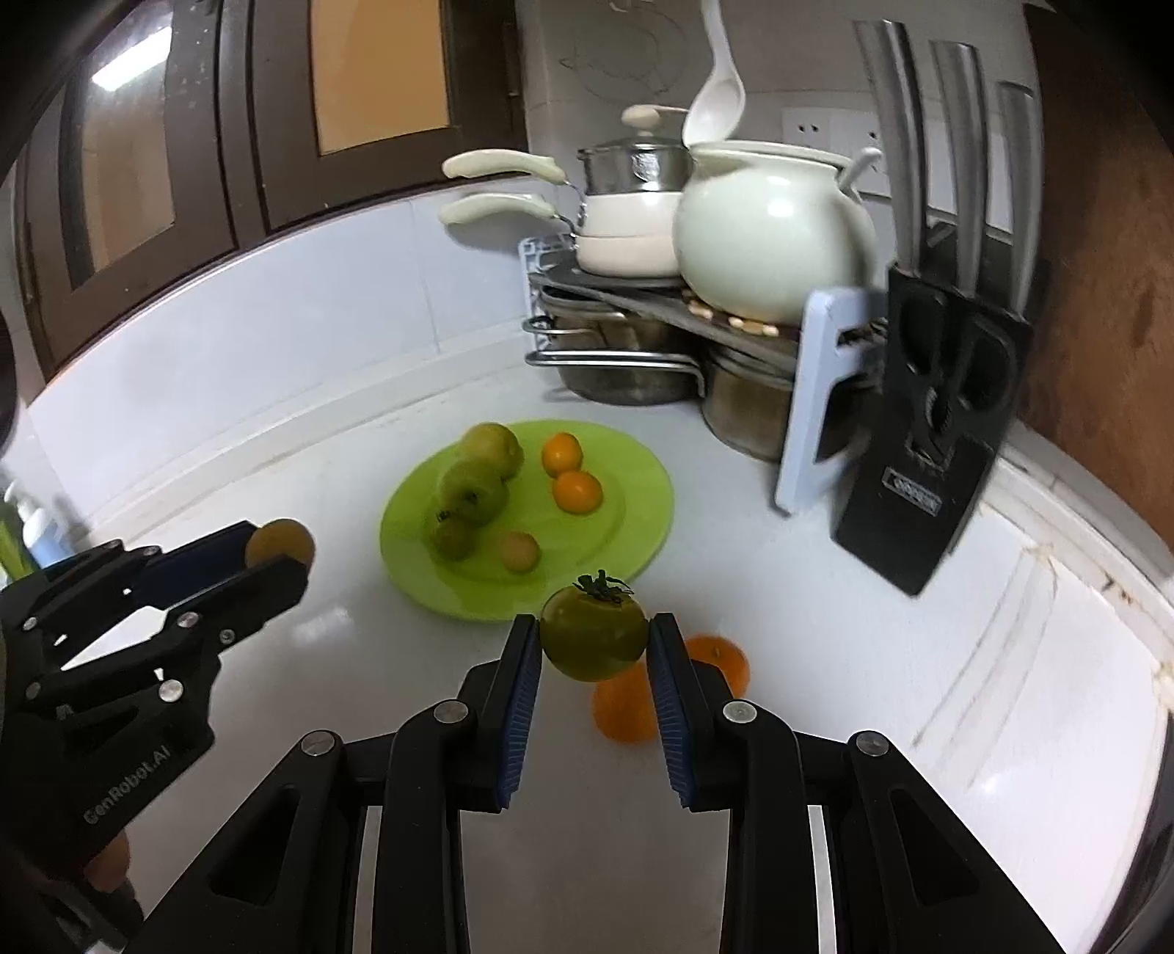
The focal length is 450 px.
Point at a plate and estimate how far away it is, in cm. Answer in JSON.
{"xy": [632, 470], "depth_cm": 35.6}
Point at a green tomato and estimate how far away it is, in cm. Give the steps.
Position in the image: (595, 632)
Endpoints: (549, 658), (636, 601)
Size in pixels = sqrt((636 - 549)^2 + (658 - 601)^2) = 104 px
True size ≈ 2.7 cm
Distance from the camera = focal length * true size / size in pixels = 450 * 2.7 / 104 = 11.7 cm
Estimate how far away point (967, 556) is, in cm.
26.8
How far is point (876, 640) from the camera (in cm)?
23.2
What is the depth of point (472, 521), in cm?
31.9
